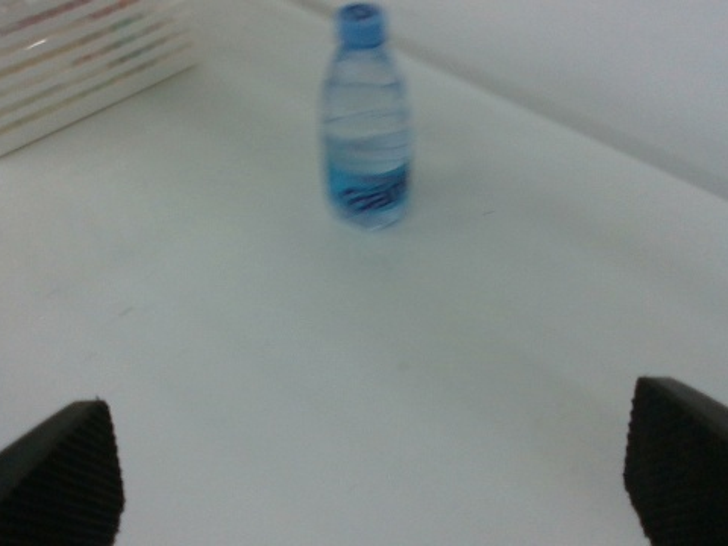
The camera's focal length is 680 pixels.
How far do you reckon the dustbin @ (62,62) is from the bottle @ (367,128)? Use a full sentence. The real-world distance between the dustbin @ (62,62) and the bottle @ (367,128) is approximately 28.4 centimetres.
Along the viewing direction, how far away is the spot at pixel (527,436)? Use a full sentence. Measured from the camera, the spot at pixel (527,436) is 40.8 centimetres away.
Find which of the spot at pixel (651,407) and the bottle @ (367,128) lies farther from the camera. Use a full sentence. In this photo, of the spot at pixel (651,407) and the bottle @ (367,128), the more distant one is the bottle @ (367,128).
